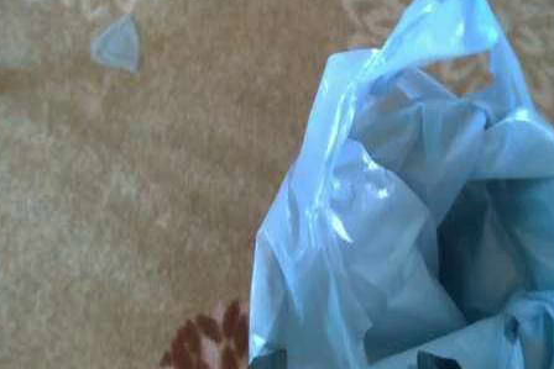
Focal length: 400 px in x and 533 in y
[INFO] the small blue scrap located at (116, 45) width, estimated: 6 centimetres
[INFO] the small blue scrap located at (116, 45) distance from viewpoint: 49 centimetres
